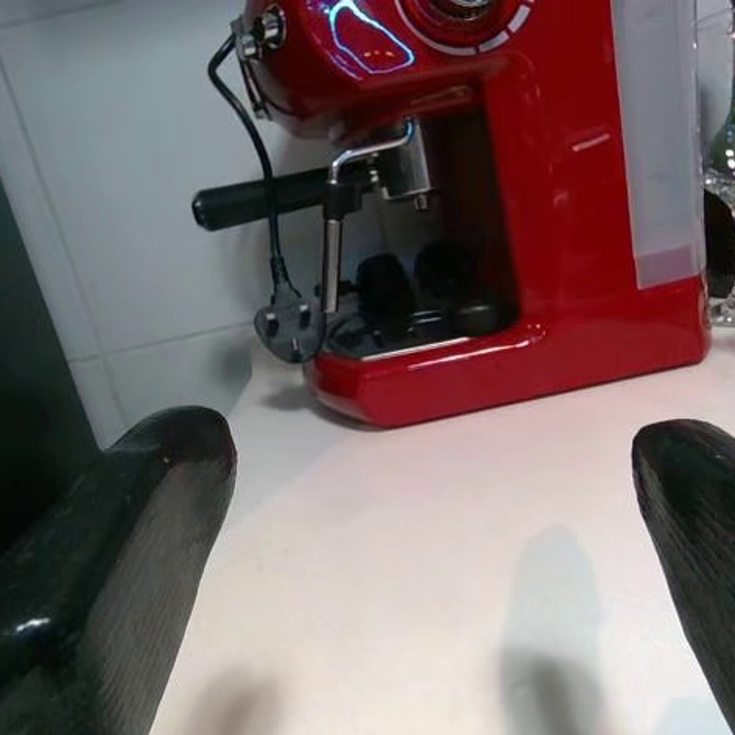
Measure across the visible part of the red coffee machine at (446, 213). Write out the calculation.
Physical size ≈ 31.5 cm
Endpoints: (195, 213), (698, 213)
Apparent size = 698 − 195 = 503 px
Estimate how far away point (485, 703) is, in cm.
16.7
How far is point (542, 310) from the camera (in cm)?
36.6
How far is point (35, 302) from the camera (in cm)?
50.1
